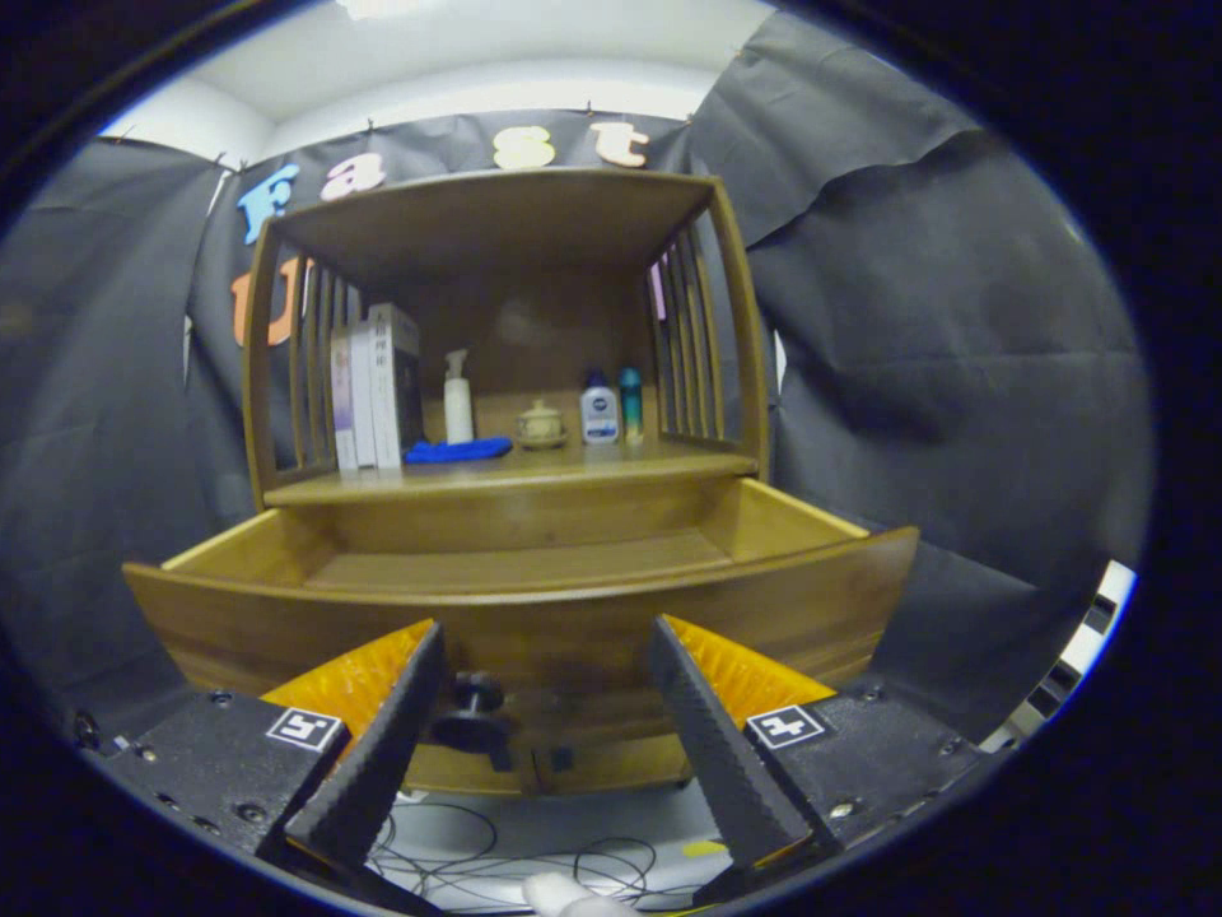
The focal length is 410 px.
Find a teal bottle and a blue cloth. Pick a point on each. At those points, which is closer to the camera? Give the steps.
Teal bottle: pixel (630, 404), depth ≈ 70.4 cm
Blue cloth: pixel (458, 450), depth ≈ 57.4 cm
Depths: 57.4 < 70.4
Closer: blue cloth
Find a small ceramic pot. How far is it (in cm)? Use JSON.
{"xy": [540, 424], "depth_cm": 64.2}
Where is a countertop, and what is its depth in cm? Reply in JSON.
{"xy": [516, 474], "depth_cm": 41.5}
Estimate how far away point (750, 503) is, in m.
0.364
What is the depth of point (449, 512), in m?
0.462
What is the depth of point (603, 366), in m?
0.708
